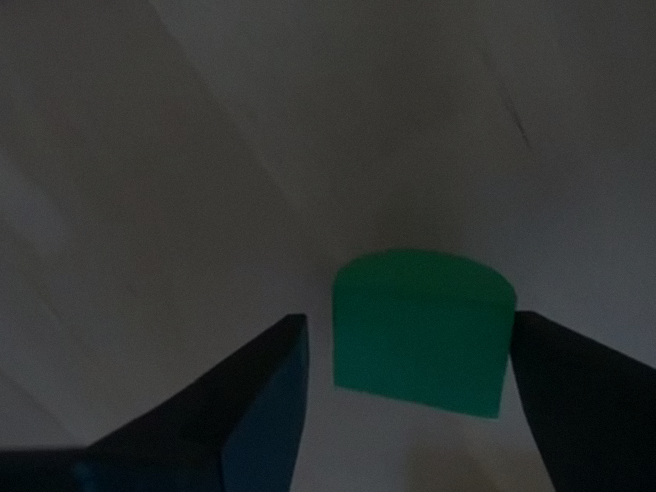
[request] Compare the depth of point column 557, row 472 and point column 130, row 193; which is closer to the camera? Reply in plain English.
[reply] Point column 557, row 472 is the nearer one.
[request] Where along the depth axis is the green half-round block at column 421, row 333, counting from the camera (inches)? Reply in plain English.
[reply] Roughly 4.2 inches from the viewpoint.
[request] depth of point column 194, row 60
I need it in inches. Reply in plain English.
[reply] Estimated at 4.4 inches.
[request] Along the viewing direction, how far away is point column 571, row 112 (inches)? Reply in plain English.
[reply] The camera is 4.3 inches from point column 571, row 112.
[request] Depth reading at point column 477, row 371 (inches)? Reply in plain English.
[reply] Roughly 4.2 inches.
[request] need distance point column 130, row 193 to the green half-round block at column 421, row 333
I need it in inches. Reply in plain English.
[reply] Somewhere around 3.0 inches.
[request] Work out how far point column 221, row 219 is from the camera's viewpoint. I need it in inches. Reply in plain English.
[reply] It's 4.9 inches away.
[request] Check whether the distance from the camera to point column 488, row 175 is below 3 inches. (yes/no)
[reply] no
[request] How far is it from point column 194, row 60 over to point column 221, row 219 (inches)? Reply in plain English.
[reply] 1.4 inches or so.
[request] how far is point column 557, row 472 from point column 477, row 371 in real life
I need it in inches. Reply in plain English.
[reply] Roughly 1.0 inches in a straight line.
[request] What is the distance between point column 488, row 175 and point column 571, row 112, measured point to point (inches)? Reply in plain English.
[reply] Roughly 0.9 inches in a straight line.
